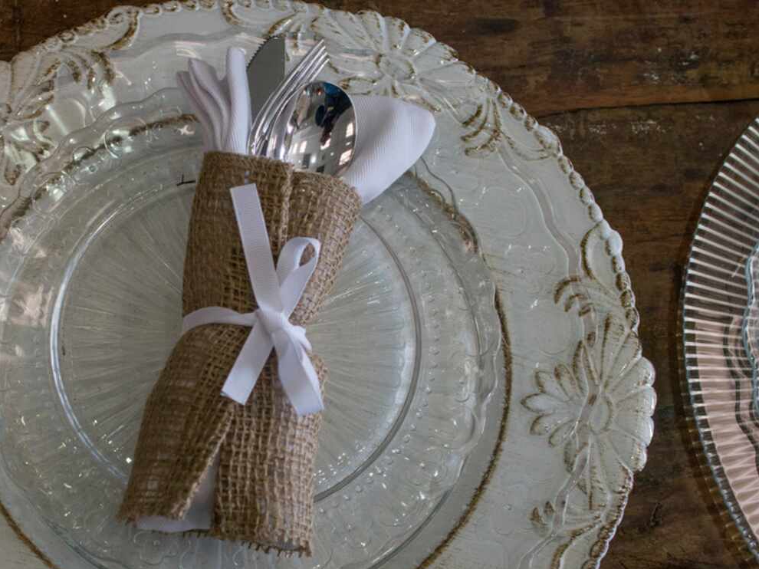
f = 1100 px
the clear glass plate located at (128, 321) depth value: 45 centimeters
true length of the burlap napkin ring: 14 centimeters
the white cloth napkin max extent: 19 centimeters
